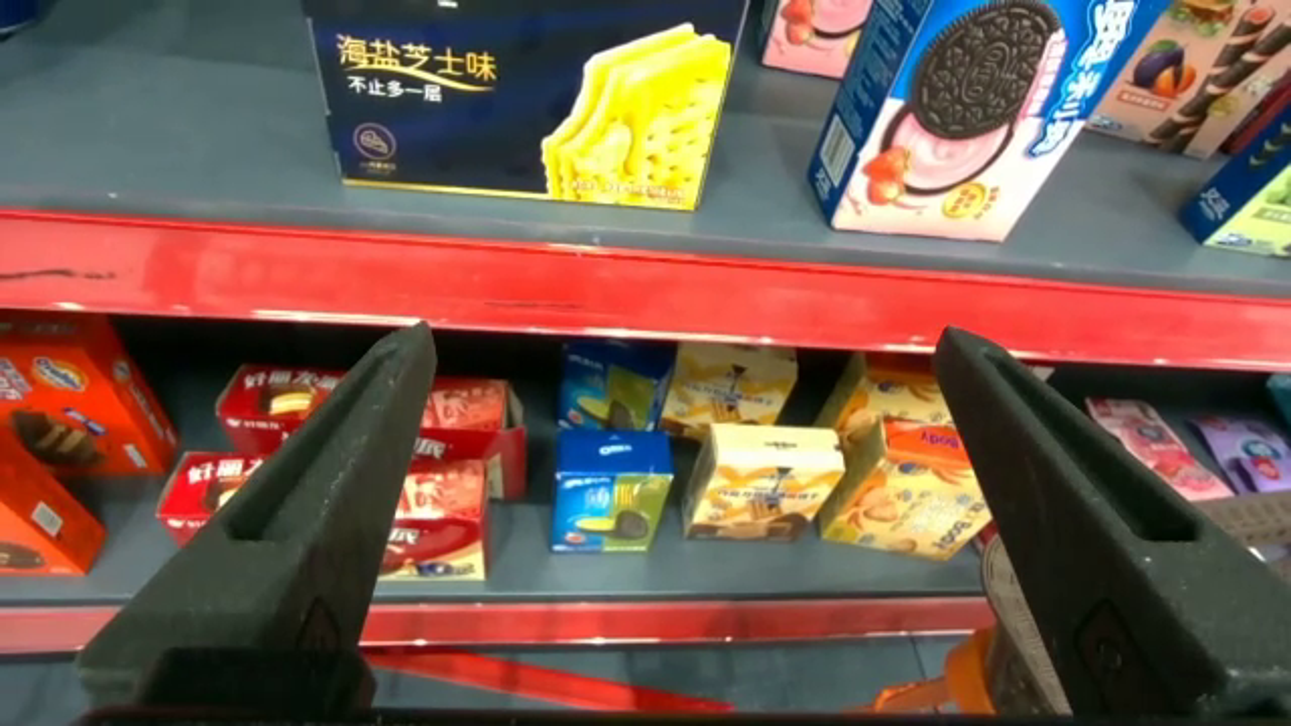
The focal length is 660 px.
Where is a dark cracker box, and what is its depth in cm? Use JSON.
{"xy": [523, 91], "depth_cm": 24.0}
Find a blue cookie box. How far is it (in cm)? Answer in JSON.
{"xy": [969, 101], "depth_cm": 25.6}
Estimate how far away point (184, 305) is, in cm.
24.7
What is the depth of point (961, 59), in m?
0.24
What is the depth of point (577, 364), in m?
0.58
